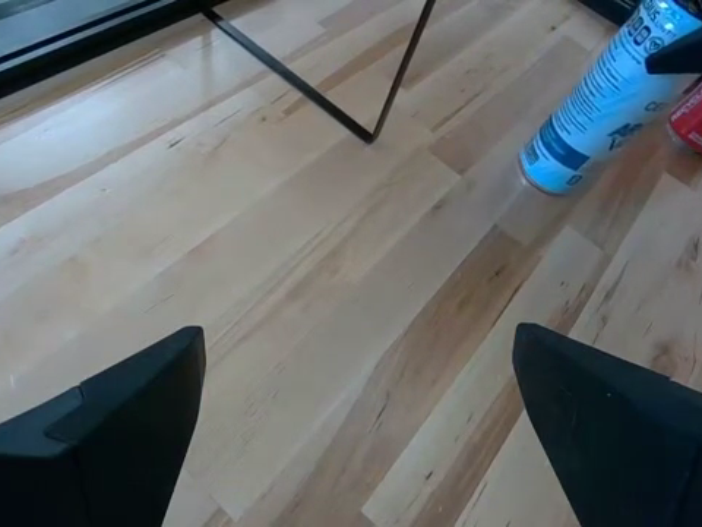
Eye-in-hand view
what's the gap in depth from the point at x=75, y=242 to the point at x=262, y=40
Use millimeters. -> 138
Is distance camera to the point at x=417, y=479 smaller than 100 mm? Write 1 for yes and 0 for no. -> 0
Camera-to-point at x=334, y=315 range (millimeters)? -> 304
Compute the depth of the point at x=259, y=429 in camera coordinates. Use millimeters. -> 257
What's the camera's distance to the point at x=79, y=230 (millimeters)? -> 287
